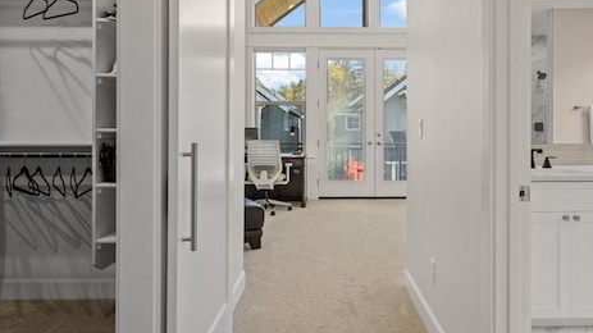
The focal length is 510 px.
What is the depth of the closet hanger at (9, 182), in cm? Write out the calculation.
Edge pixels: (8, 166), (8, 199)
Actual size ≈ 20.3 cm
Size in pixels = 199 - 166 = 33 px
Depth = focal length * actual size / size in pixels = 510 * 20.3 / 33 = 313.7 cm
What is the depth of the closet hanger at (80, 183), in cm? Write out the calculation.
Edge pixels: (75, 169), (76, 199)
Actual size ≈ 18.3 cm
Size in pixels = sqrt((76 - 75)^2 + (199 - 169)^2) = 30 px
Depth = focal length * actual size / size in pixels = 510 * 18.3 / 30 = 311.1 cm
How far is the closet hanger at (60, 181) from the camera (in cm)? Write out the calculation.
Edge pixels: (56, 167), (64, 197)
Actual size ≈ 19.0 cm
Size in pixels = sqrt((64 - 56)^2 + (197 - 167)^2) = 31 px
Depth = focal length * actual size / size in pixels = 510 * 19.0 / 31 = 312.6 cm
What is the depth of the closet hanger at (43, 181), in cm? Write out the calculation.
Edge pixels: (37, 166), (49, 196)
Actual size ≈ 20.3 cm
Size in pixels = sqrt((49 - 37)^2 + (196 - 166)^2) = 32 px
Depth = focal length * actual size / size in pixels = 510 * 20.3 / 32 = 323.5 cm
